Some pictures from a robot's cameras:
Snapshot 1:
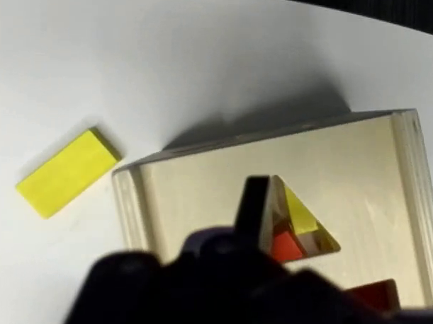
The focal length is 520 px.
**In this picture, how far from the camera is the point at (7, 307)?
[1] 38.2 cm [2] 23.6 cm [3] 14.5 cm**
[1] 38.2 cm

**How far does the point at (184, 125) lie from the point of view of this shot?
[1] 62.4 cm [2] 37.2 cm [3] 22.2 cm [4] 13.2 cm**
[2] 37.2 cm

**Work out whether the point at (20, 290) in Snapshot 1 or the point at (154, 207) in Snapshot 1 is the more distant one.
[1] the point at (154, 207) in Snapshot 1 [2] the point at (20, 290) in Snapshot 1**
[2] the point at (20, 290) in Snapshot 1

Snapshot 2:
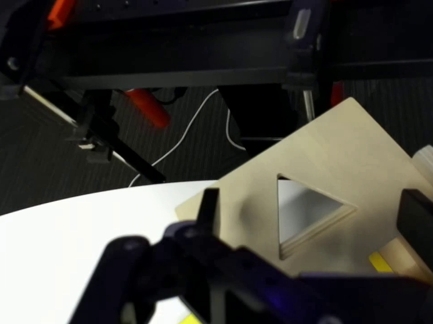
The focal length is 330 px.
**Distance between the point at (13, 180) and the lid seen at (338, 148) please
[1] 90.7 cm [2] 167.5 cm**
[2] 167.5 cm

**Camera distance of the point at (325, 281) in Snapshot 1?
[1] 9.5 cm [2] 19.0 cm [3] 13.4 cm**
[1] 9.5 cm

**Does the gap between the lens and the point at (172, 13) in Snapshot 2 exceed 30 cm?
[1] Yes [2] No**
[2] No

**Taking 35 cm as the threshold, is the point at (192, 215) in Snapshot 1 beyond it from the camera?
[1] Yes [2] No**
[2] No

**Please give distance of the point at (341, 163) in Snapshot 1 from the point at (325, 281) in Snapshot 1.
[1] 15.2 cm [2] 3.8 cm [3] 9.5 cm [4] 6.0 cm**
[1] 15.2 cm

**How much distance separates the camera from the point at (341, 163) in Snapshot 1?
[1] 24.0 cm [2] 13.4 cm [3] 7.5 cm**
[1] 24.0 cm

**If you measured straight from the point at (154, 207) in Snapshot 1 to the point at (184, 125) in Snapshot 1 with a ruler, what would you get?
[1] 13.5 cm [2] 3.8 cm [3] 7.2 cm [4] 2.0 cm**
[1] 13.5 cm

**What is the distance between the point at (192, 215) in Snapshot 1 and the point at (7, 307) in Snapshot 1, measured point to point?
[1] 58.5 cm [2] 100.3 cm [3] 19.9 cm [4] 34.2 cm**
[3] 19.9 cm

